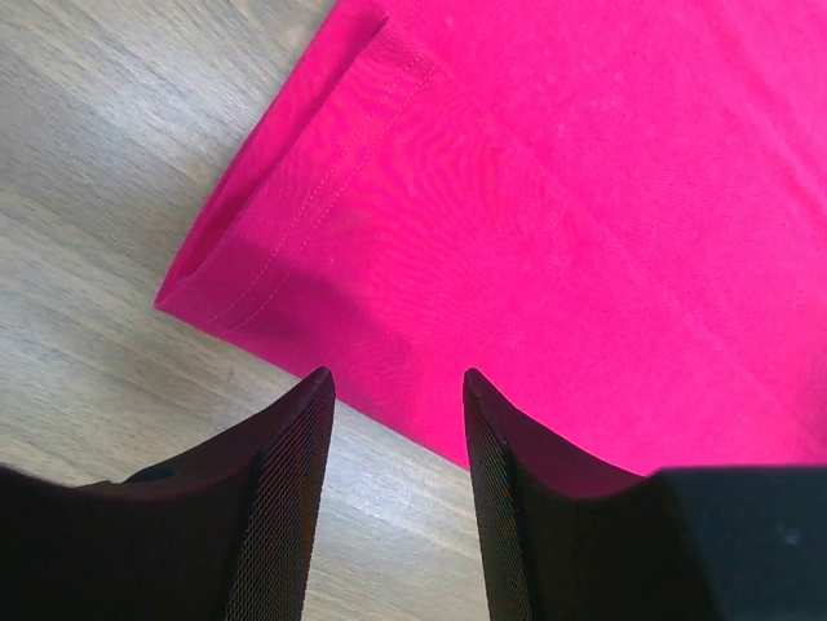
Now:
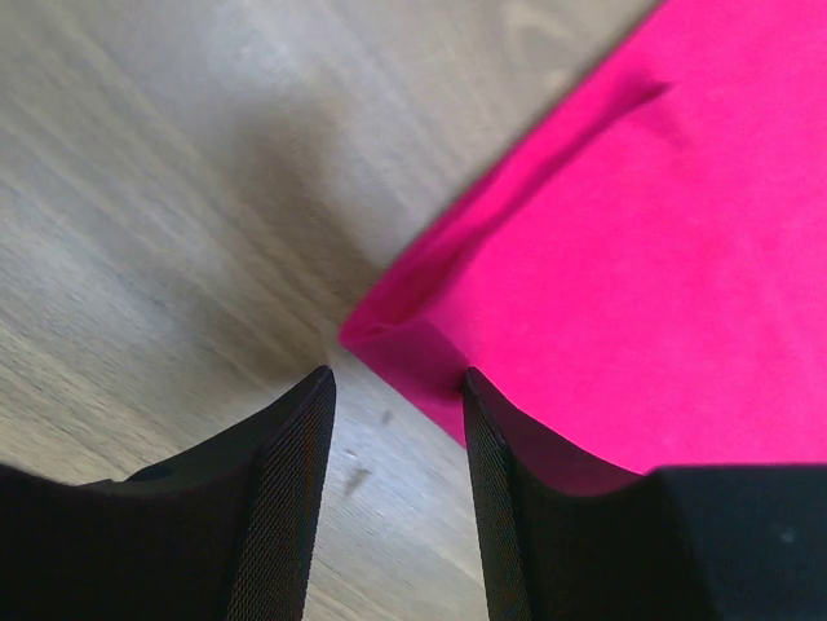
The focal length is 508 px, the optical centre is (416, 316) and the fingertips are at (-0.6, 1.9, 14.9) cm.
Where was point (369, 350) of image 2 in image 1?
[182, 302]
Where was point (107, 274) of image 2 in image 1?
out of view
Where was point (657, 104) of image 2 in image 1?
[386, 38]
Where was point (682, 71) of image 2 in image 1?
[405, 7]
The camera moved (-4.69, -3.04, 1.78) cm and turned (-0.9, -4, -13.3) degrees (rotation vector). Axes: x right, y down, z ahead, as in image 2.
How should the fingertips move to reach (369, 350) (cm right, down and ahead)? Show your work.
In image 1: (182, 302)
Lens distortion: small
Without the rotation = (182, 302) rotated by (0.9, 4, 13.3) degrees = (233, 247)
Shift in x = 233 − 369 = -136 px
Pixels from centre = 233 − 416 = -183 px
Depth = (focal length × move right − pixels from centre × move ahead) ÷ shift = (508 × (-4.69) − (-183) × 1.78) ÷ (-136) = (-2382.52 − (-325.74)) ÷ (-136) = -2056.78 ÷ (-136) = 15.1 cm
Right of the camera = (x − centre x) × depth ÷ focal length = (369 − 416) × 15.1 ÷ 508 = -1.4 cm
Down from the camera = (y − centre y) × depth ÷ focal length = (350 − 316) × 15.1 ÷ 508 = 1.0 cm
Offset = (right, down, depth) − fingertips = (-1.4, 1.0, 15.1) − (-0.6, 1.9, 14.9) = (-0.8, -0.9, 0.2) cm
If I closed now, would that point be between the fingertips? maybe
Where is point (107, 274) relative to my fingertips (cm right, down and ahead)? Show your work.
In image 1: out of view, so can't triangulate
Depth by eye ≈ 13.0 cm
Right of the camera = (x − centre x) × depth ÷ focal length = (107 − 416) × 13.0 ÷ 508 = -7.9 cm
Down from the camera = (y − centre y) × depth ÷ focal length = (274 − 316) × 13.0 ÷ 508 = -1.1 cm
Offset = (right, down, depth) − fingertips = (-7.9, -1.1, 13.0) − (-0.6, 1.9, 14.9) = (-7.3, -3.0, -1.9) cm
If I closed now, would that point be between the fingertips? no
